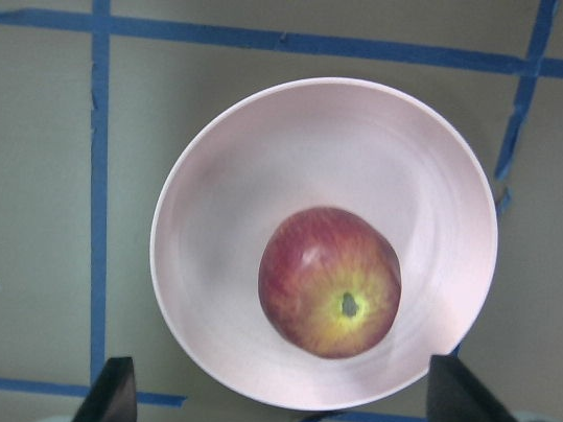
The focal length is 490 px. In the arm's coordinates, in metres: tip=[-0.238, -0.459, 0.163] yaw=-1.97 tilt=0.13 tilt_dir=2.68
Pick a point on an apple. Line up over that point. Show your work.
Apple: at (330, 271)
Going straight down, the gripper lands at: (272, 267)
Gap right in the picture ≈ 0.027 m
Gap up in the picture ≈ 0.003 m
Picture right, in the arm's axes = (cos(yaw), sin(yaw)) = (cos(-1.97), sin(-1.97)) = (-0.389, -0.921)
Picture up, in the arm's axes = (-sin(yaw), cos(yaw)) = (0.921, -0.389)
Move = gap right * picture right + gap up * picture up = 0.027 * (-0.389, -0.921) + 0.003 * (0.921, -0.389) = (-0.008, -0.026) m
Target = tip + move = (-0.238, -0.459) + (-0.008, -0.026) = (-0.246, -0.485) m
Length of the move = sqrt((-0.008)^2 + (-0.026)^2) = 0.027 m
Lined up to begin with (within 0.02 m)? 0.027 >= 0.02, so no
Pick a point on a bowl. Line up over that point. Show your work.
Bowl: at (353, 145)
Going straight down, the gripper lands at: (272, 267)
Gap right in the picture ≈ 0.047 m
Gap up in the picture ≈ 0.053 m
Picture right, in the arm's axes = (cos(yaw), sin(yaw)) = (cos(-1.97), sin(-1.97)) = (-0.389, -0.921)
Picture up, in the arm's axes = (-sin(yaw), cos(yaw)) = (0.921, -0.389)
Move = gap right * picture right + gap up * picture up = 0.047 * (-0.389, -0.921) + 0.053 * (0.921, -0.389) = (0.031, -0.064) m
Target = tip + move = (-0.238, -0.459) + (0.031, -0.064) = (-0.207, -0.523) m
Length of the move = sqrt(0.031^2 + (-0.064)^2) = 0.071 m
Lined up to begin with (within 0.02 m)? 0.071 >= 0.02, so no
